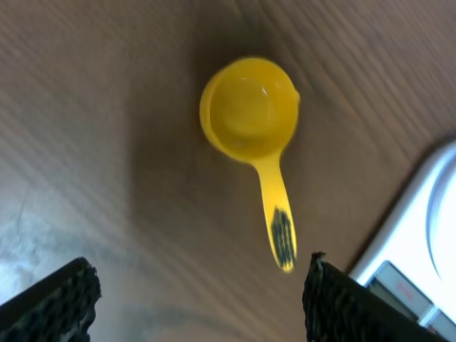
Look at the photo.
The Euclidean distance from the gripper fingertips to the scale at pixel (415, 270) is 9 inches.
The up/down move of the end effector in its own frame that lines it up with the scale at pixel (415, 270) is 4 inches down.
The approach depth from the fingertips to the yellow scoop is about 6 inches.
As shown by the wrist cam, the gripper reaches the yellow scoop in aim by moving up.
